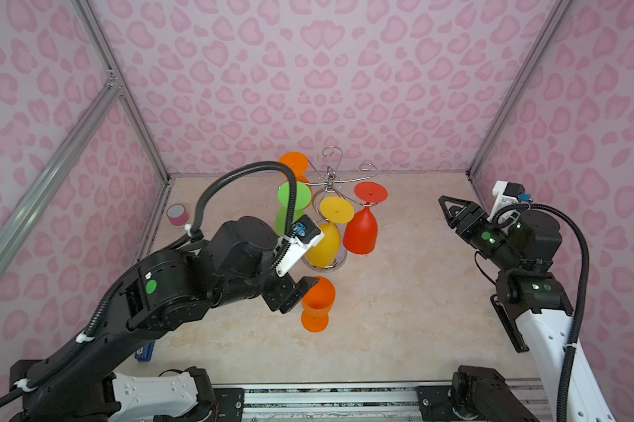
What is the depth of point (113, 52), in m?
0.904
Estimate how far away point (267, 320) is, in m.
0.884
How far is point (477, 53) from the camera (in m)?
0.918
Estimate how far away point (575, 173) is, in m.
0.822
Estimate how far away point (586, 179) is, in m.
0.790
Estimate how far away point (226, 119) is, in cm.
108.5
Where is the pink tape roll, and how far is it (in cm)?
(178, 215), 104.3 cm
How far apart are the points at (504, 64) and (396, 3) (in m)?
0.383
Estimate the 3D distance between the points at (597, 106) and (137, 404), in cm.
111.8
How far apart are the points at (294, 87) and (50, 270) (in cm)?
79.2
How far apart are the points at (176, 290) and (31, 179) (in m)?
0.551
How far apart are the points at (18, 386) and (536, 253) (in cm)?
72.4
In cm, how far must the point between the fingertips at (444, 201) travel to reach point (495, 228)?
12.4
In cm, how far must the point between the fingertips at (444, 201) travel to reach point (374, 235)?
17.9
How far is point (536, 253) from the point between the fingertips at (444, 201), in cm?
22.4
